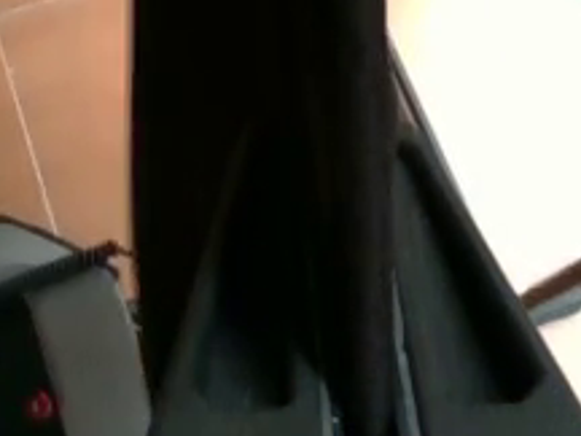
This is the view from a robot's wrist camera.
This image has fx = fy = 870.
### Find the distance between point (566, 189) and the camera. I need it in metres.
1.275 metres.

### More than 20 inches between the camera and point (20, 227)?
Yes.

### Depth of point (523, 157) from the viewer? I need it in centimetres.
128.5 centimetres.

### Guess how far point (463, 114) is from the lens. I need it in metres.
1.300 metres.

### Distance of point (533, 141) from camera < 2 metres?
Yes.

